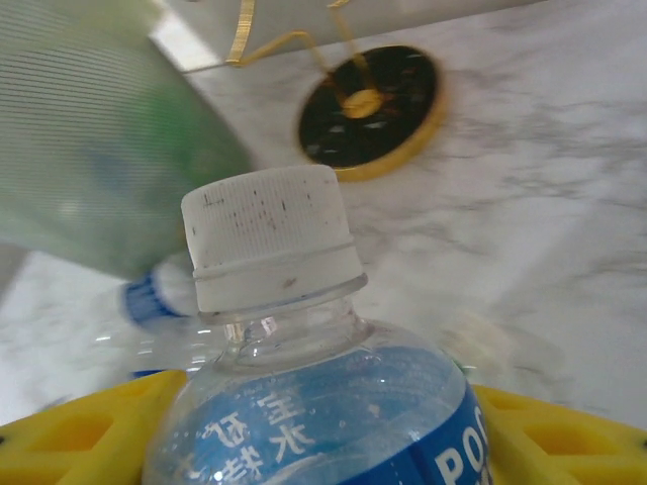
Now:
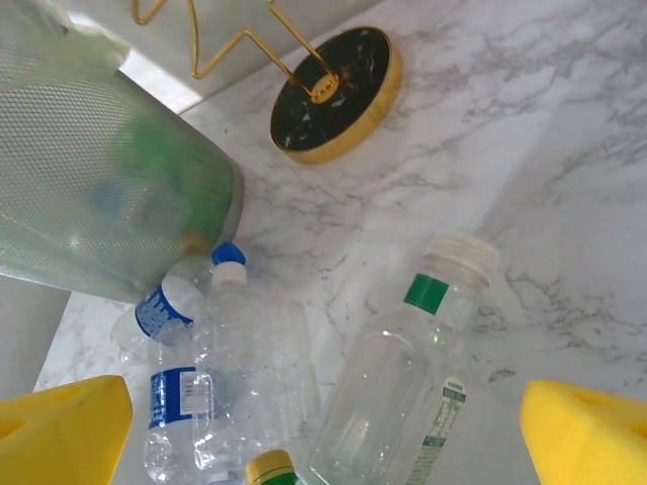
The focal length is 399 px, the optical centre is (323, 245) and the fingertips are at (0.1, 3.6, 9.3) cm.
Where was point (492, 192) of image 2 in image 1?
[515, 271]
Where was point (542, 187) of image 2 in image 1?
[565, 281]
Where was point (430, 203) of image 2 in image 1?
[451, 262]
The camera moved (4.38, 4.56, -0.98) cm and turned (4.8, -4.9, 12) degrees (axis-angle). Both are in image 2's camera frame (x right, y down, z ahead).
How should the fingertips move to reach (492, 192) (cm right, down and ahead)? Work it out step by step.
In image 1: (515, 271)
Lens distortion: small
With the camera's turn undone = (515, 271) rotated by (-4.8, 4.9, -12) degrees = (565, 260)
Disparity in x = 565 - 492 = 73 px
Pixels from centre = 565 - 323 = 242 px
Depth = (focal length × move right - pixels from centre × move ahead) / disparity = (399 × 4.38 - 242 × (-0.98)) / 73 = (1747.62 - (-237.16)) / 73 = 1984.78 / 73 = 27.2 cm
Right of the camera ≈ 11.7 cm
Down from the camera ≈ -3.7 cm
Offset = (right, down, depth) - fingertips = (11.7, -3.7, 27.2) - (0.1, 3.6, 9.3) = (11.6, -7.3, 17.9) cm
Between the fingers? no
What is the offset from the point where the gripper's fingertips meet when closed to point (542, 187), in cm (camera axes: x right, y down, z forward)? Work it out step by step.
In image 1: (565, 281)
Lens distortion: small
With the camera's turn undone = (565, 281) rotated by (-4.8, 4.9, -12) degrees = (622, 259)
Disparity in x = 622 - 542 = 80 px
Pixels from centre = 622 - 323 = 299 px
Depth = (focal length × move right - pixels from centre × move ahead) / disparity = (399 × 4.38 - 299 × (-0.98)) / 80 = (1747.62 - (-293.02)) / 80 = 2040.64 / 80 = 25.5 cm
Right of the camera = (x - centre x) × depth / focal length = (542 - 323) × 25.5 / 399 = 14.0 cm
Down from the camera = (y - centre y) × depth / focal length = (187 - 245) × 25.5 / 399 = -3.7 cm
Offset = (right, down, depth) - fingertips = (14.0, -3.7, 25.5) - (0.1, 3.6, 9.3) = (13.9, -7.3, 16.2) cm
Between the fingers? no
